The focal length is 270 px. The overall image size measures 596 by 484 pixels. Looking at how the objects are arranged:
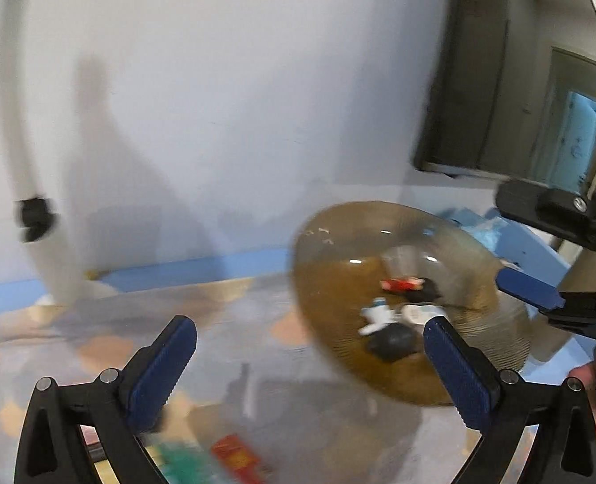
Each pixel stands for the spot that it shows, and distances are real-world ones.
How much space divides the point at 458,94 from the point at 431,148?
0.059m

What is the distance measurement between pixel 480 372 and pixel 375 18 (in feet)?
0.963

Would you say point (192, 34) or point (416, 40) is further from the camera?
point (416, 40)

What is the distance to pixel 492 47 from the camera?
0.517 ft

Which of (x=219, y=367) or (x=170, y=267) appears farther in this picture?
(x=170, y=267)

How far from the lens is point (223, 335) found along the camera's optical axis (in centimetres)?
22.3

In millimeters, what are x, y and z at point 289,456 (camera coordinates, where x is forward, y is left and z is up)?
(151, 7, -152)

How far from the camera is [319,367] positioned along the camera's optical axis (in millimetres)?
215

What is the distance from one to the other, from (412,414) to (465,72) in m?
0.303

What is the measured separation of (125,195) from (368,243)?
261 millimetres

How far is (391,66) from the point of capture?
0.238 meters

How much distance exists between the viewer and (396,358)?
220mm

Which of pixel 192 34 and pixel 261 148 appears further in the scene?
pixel 261 148

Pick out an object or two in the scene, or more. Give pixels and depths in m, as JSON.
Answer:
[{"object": "white wall", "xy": [221, 76], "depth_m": 0.194}, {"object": "patterned tabletop", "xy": [230, 342], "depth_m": 0.220}, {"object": "red packet", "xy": [239, 460], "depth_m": 0.143}]

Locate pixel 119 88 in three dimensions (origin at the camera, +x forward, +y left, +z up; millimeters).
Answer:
(164, 148, 126)

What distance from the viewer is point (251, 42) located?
0.183 metres

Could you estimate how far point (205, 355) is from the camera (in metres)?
0.206

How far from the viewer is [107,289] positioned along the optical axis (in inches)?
9.18
